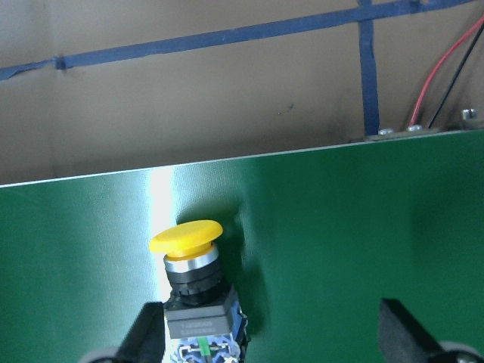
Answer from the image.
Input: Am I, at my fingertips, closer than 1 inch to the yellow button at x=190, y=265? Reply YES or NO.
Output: NO.
